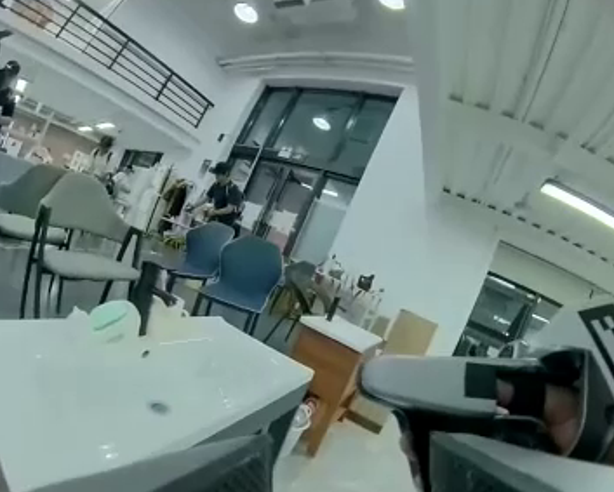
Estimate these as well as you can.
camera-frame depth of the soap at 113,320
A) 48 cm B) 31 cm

A

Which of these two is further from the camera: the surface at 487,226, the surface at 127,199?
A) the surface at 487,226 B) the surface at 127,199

B

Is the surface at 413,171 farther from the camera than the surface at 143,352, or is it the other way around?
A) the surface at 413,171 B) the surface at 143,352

A

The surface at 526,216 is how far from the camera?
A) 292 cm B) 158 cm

A

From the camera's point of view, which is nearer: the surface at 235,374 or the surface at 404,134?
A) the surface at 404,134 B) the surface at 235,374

B

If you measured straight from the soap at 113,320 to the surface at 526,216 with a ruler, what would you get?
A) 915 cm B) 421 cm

B

